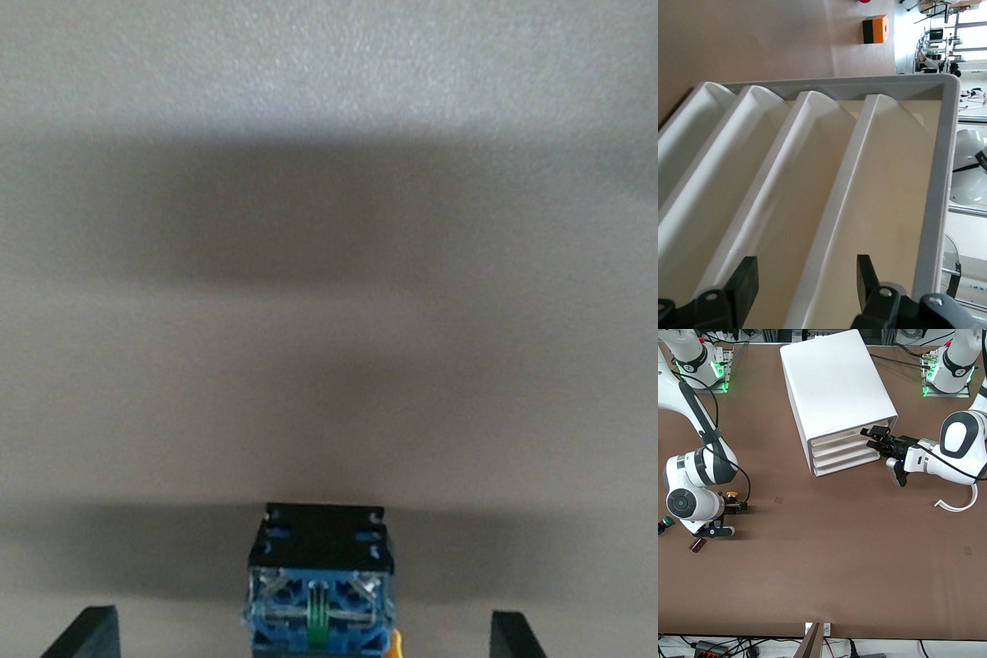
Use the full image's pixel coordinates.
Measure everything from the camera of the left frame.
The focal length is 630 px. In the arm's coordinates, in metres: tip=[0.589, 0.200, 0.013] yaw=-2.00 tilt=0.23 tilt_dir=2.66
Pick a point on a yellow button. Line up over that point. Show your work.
Yellow button: pixel (319, 646)
Going straight down, the gripper lands at: (310, 624)
Error right in the picture ≈ 0.002 m
Error up in the picture ≈ 0.002 m
Picture right, in the arm's axes = (cos(yaw), sin(yaw)) = (cos(-2.00), sin(-2.00)) = (-0.416, -0.909)
Picture up, in the arm's axes = (-sin(yaw), cos(yaw)) = (0.909, -0.416)
Move = error right × picture right + error up × picture up = 0.002 × (-0.416, -0.909) + 0.002 × (0.909, -0.416) = (0.001, -0.003) m
Target = tip + move = (0.589, 0.200) + (0.001, -0.003) = (0.590, 0.197) m
Distance to move = √(0.001² + (-0.003)²) = 0.003 m
Lined up before moving (within 0.02 m)? 0.003 < 0.02, so yes
